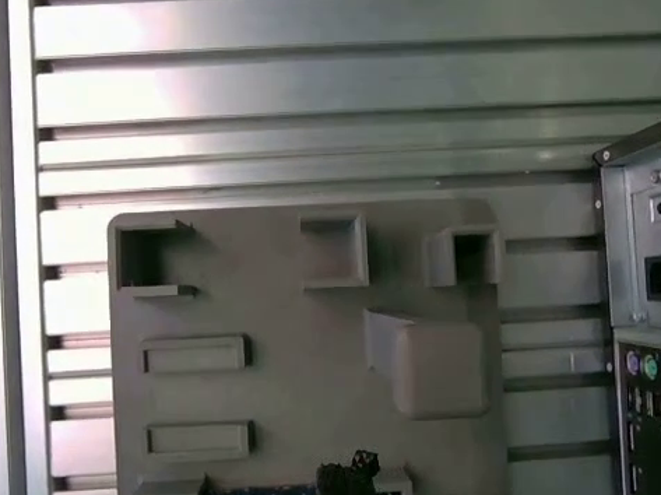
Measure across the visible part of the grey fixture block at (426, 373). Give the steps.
Physical span ≈ 3.0 cm
Opposite edges: (426, 320), (426, 418)
Span in the image = 418 − 320 = 98 px
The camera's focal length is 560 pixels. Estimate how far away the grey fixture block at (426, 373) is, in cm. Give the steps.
Depth = focal length × physical span / span in the image = 560 × 3.0 / 98 = 17.1 cm
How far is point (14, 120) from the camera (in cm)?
31.4
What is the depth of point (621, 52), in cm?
32.3
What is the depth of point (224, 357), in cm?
29.7
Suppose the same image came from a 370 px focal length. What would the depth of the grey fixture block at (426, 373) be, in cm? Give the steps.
Depth = focal length × physical span / span in the image = 370 × 3.0 / 98 = 11.3 cm
